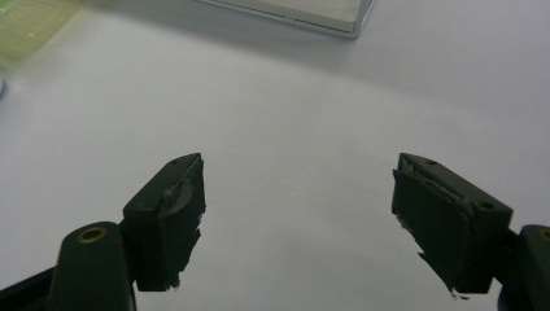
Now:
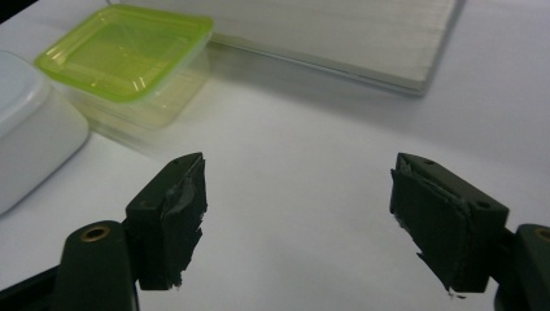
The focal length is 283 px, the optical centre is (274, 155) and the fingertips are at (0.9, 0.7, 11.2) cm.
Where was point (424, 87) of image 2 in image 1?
[355, 28]
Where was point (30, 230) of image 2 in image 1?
out of view
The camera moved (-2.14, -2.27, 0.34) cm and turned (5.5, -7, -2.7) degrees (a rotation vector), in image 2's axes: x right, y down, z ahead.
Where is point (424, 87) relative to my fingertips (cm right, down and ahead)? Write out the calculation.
Match in image 1: (355, 28)
Lens distortion: small
Corrected for the turn = (355, 28) rotated by (-5.5, 7, 2.7) degrees = (396, 59)
Disparity in x = 396 − 424 = -28 px
Pixels from centre = 396 − 274 = 122 px
Depth = (focal length × move right − pixels from centre × move ahead) / disparity = (283 × (-2.14) − 122 × 0.34) / (-28) = (-605.62 − 41.48) / (-28) = -647.1 / (-28) = 23.1 cm
Right of the camera ≈ 12.4 cm
Down from the camera ≈ -5.6 cm
Offset = (right, down, depth) − fingertips = (12.4, -5.6, 23.1) − (0.9, 0.7, 11.2) = (11.5, -6.3, 11.9) cm
Between the fingers? no
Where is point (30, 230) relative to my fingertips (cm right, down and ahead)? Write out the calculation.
Match in image 1: out of view, so can't triangulate
Depth by eye ≈ 22.0 cm
Right of the camera ≈ -19.2 cm
Down from the camera ≈ 5.9 cm
Offset = (right, down, depth) − fingertips = (-19.2, 5.9, 22.0) − (0.9, 0.7, 11.2) = (-20.1, 5.2, 10.8) cm
Between the fingers? no
